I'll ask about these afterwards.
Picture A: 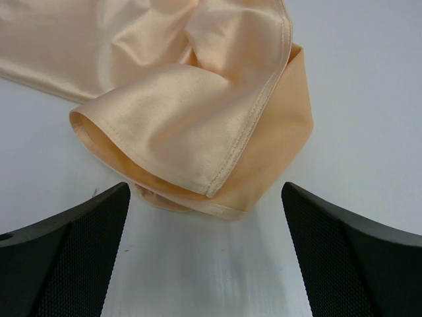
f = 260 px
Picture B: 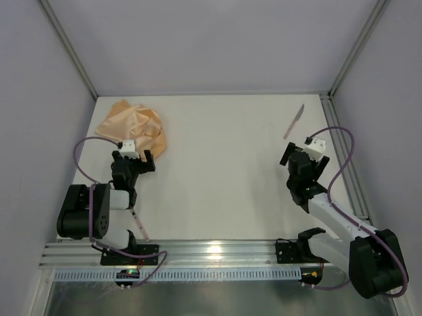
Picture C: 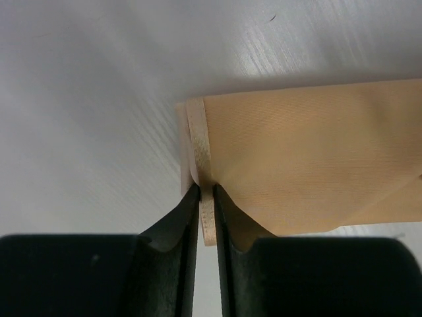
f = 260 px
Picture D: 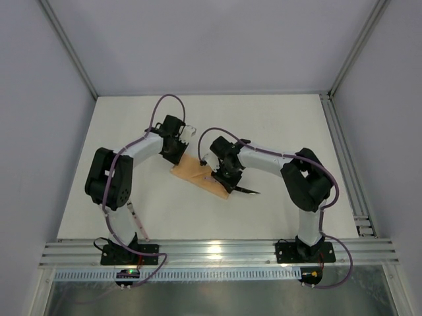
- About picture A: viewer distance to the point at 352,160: 23cm
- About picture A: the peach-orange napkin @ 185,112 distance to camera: 20cm
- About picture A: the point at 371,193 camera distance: 22cm
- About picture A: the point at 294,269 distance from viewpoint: 19cm
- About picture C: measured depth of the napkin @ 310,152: 15cm
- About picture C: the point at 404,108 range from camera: 14cm
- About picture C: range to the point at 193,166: 15cm
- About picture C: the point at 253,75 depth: 14cm
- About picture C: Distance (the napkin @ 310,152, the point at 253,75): 6cm
